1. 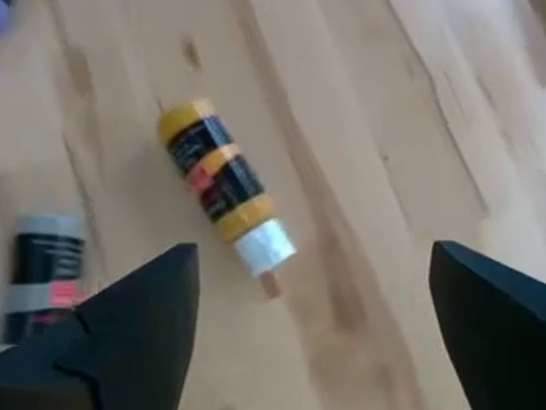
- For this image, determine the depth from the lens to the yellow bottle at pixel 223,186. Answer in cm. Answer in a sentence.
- The yellow bottle at pixel 223,186 appears at a camera distance of 27 centimetres.
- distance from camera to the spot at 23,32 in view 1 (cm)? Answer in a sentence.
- The spot at 23,32 in view 1 sits 30 centimetres from the camera.
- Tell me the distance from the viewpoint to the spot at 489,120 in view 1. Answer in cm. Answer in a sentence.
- Seen from the camera, the spot at 489,120 in view 1 lies at a depth of 35 centimetres.
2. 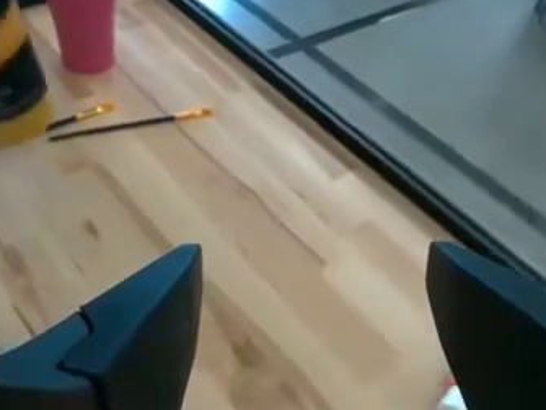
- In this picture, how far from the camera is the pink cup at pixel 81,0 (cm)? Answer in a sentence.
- From where the picture was taken, the pink cup at pixel 81,0 is about 54 centimetres away.
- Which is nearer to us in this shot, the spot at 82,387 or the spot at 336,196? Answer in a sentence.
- Comparing the spot at 82,387 and the spot at 336,196, the smaller distance from the camera belongs to the spot at 82,387.
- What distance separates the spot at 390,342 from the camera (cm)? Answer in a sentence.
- In camera coordinates, the spot at 390,342 has a depth of 44 centimetres.
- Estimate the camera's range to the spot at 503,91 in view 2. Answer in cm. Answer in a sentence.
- The z-distance from the camera to the spot at 503,91 in view 2 is 221 centimetres.
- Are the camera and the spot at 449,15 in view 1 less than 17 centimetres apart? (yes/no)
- No
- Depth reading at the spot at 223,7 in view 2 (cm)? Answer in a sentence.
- The spot at 223,7 in view 2 sits 234 centimetres from the camera.
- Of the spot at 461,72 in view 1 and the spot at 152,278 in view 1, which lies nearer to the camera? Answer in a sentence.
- Between the spot at 461,72 in view 1 and the spot at 152,278 in view 1, the one that comes first in depth is the spot at 152,278 in view 1.
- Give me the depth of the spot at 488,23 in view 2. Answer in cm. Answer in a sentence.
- The depth of the spot at 488,23 in view 2 is 258 centimetres.
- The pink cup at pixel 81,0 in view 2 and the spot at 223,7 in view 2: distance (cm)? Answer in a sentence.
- The distance of the pink cup at pixel 81,0 in view 2 from the spot at 223,7 in view 2 is about 193 centimetres.
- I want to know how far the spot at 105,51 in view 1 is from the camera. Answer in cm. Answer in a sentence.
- Seen from the camera, the spot at 105,51 in view 1 lies at a depth of 31 centimetres.
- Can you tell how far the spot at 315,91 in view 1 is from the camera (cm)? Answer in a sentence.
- Looking through the camera, the spot at 315,91 in view 1 is about 33 centimetres away.
